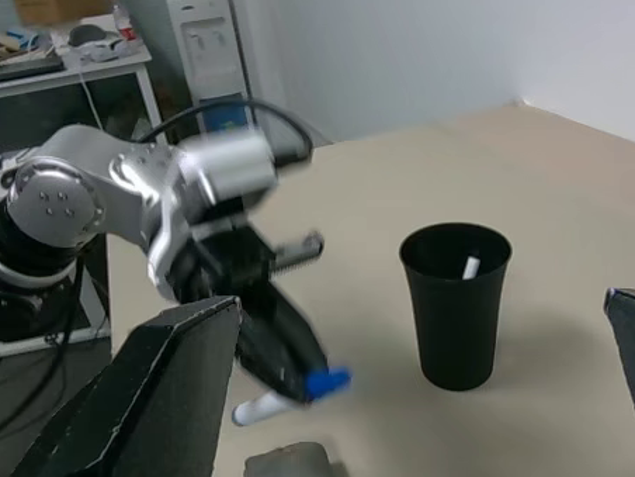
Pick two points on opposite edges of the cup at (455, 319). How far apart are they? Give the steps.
Real span ≈ 12.7 cm
Opposite edges: (455, 224), (455, 390)
Span in pixels = 390 - 224 = 166 px
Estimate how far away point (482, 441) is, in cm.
38.7
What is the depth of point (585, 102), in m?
0.873
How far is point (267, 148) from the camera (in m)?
0.268
